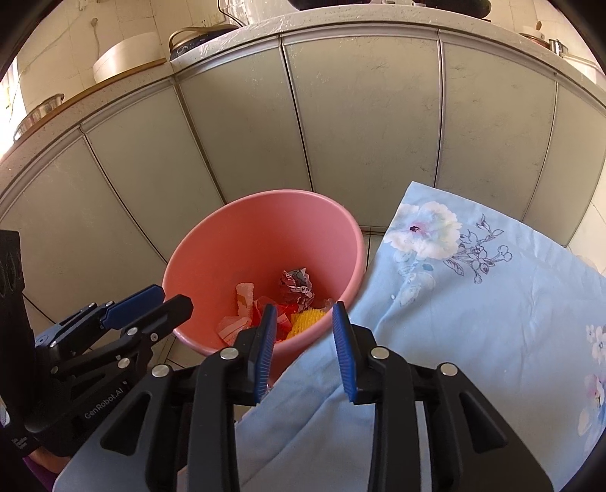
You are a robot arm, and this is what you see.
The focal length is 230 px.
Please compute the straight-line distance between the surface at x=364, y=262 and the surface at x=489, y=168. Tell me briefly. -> approx 0.64 m
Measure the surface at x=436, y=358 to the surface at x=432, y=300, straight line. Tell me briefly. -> About 0.05 m, straight-line.
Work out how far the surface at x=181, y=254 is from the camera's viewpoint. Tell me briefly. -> 0.27 m, roughly.
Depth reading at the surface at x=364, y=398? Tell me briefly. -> Close to 0.07 m.
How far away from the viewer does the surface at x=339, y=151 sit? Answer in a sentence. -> I'd estimate 0.64 m.
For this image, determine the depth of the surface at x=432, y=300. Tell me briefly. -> 0.17 m.
